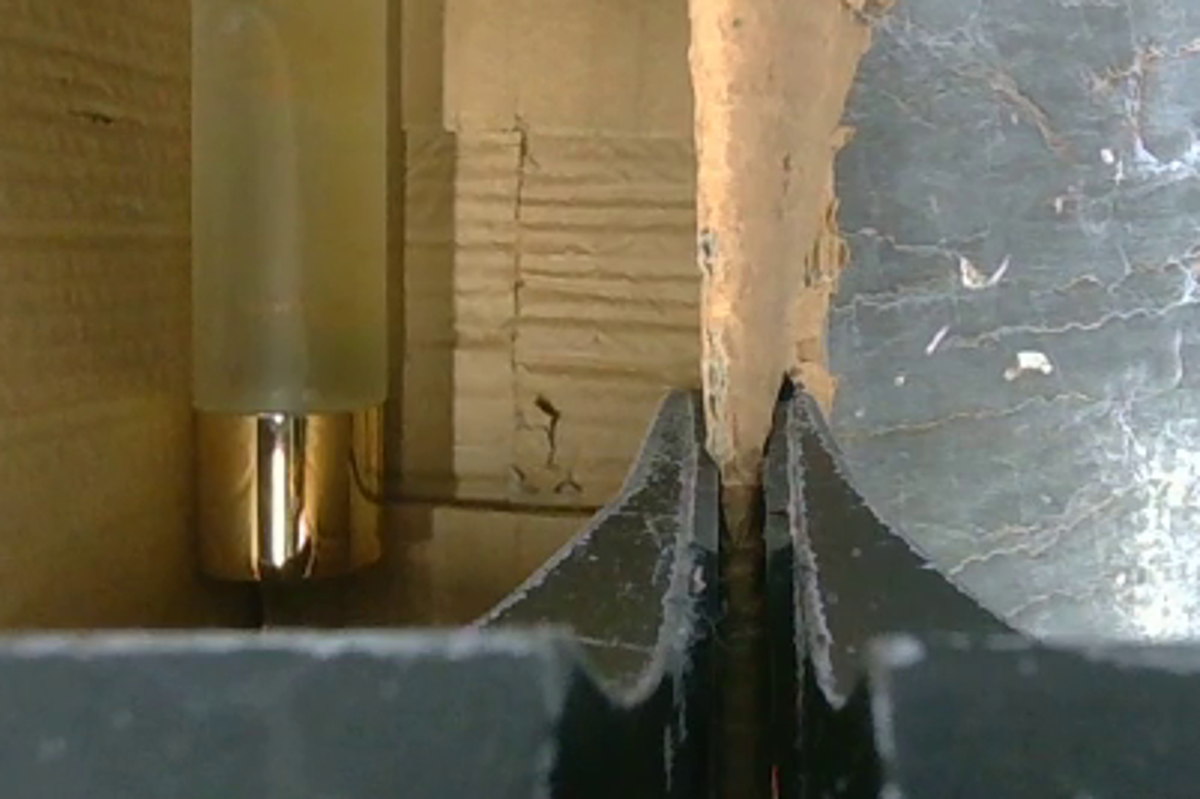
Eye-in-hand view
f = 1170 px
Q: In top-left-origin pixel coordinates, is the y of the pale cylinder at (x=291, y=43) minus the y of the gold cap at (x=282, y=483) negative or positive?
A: negative
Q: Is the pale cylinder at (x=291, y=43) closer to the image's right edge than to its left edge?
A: no
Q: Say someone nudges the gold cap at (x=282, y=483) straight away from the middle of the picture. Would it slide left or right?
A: left
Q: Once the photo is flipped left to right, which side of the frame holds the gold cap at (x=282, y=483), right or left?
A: right
